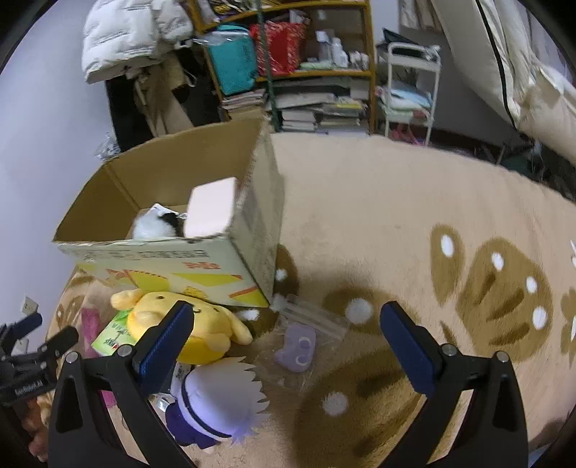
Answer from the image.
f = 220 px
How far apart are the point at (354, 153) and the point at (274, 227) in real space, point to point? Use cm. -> 20.2
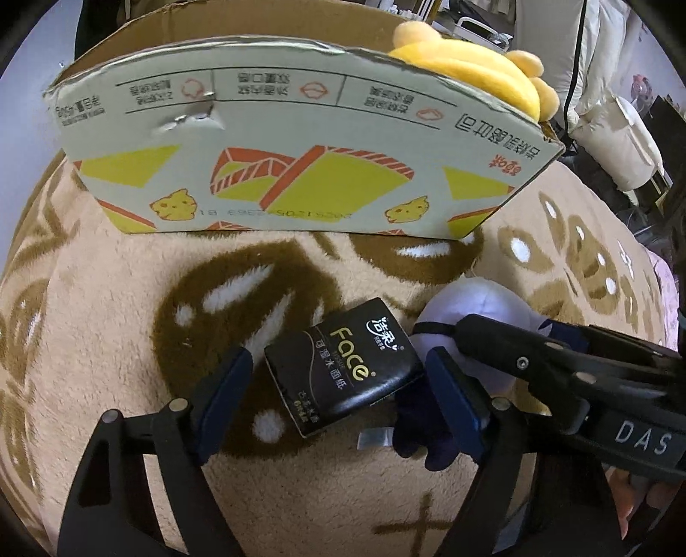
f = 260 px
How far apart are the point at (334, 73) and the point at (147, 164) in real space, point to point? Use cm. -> 8.3
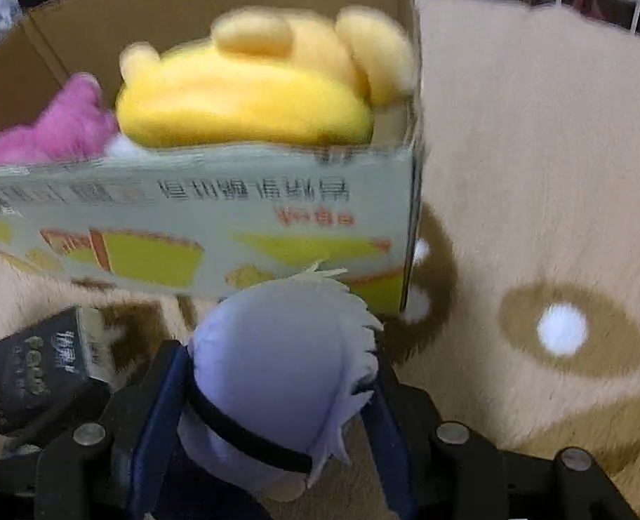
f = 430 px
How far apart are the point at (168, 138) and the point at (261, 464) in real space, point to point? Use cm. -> 9.4
